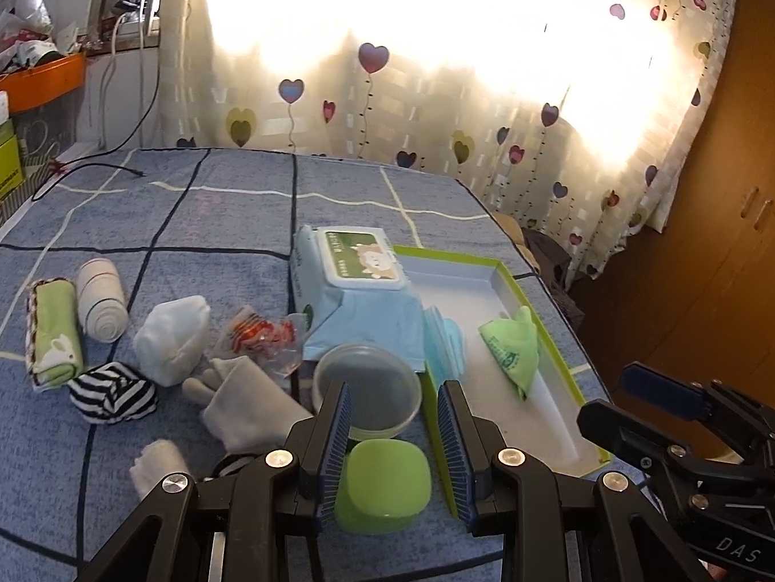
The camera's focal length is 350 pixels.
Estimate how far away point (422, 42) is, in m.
0.554
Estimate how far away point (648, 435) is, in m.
0.104
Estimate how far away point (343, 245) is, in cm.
30.6
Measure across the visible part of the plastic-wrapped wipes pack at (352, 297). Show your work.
Actual span ~ 11.1 cm
Opposite edges: (294, 297), (419, 299)
Span in pixels = sqrt((419 - 294)**2 + (299 - 297)**2) = 125 px
